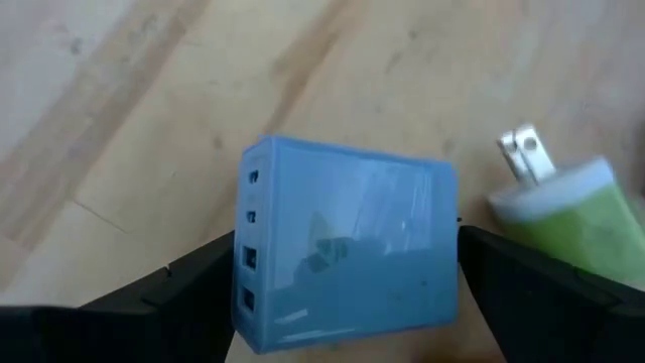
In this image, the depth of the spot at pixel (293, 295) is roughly 72 mm.
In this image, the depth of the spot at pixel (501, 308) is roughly 84 mm.
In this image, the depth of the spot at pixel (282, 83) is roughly 113 mm.
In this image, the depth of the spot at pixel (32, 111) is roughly 109 mm.
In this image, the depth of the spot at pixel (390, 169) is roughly 83 mm.
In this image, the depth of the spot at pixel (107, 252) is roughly 105 mm.
